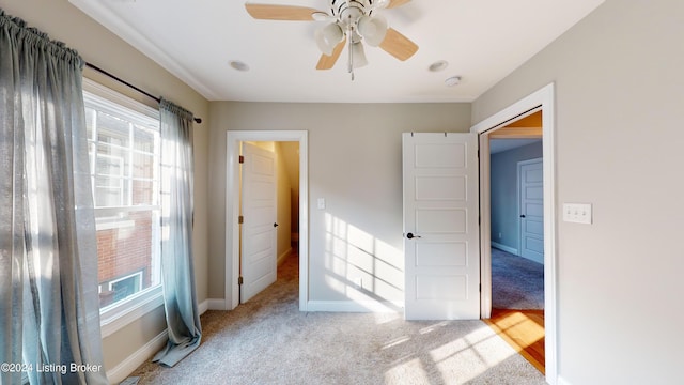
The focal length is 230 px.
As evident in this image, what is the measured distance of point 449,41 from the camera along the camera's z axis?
66.4 inches

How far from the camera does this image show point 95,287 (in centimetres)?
138

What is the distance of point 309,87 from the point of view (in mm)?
2379

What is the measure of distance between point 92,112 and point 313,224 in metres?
1.97

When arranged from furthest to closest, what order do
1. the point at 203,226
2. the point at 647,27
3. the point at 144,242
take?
the point at 203,226, the point at 144,242, the point at 647,27

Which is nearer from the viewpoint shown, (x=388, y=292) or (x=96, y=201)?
(x=96, y=201)

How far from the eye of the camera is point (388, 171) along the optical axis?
2.69 m

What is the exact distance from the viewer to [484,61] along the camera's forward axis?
1.93 m

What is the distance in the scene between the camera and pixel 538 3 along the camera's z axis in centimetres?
135

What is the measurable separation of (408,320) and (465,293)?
66cm

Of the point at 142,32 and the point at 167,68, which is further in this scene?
the point at 167,68

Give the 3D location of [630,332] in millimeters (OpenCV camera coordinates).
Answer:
(1493, 723, 1215)

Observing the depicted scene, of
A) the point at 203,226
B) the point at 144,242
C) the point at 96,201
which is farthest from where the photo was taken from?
the point at 203,226

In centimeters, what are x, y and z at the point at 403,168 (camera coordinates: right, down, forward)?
(65, -25, 247)

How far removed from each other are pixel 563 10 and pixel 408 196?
1679 mm

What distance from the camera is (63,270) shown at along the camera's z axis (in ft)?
3.97

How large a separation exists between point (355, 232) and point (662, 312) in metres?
2.09

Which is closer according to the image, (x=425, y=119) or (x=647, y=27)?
(x=647, y=27)

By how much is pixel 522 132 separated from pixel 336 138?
217cm

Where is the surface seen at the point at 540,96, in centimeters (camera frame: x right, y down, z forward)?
(146, -71, 173)

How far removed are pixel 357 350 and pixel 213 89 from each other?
2895mm

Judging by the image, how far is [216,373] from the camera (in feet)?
5.65

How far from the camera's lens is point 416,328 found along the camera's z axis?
2.32m
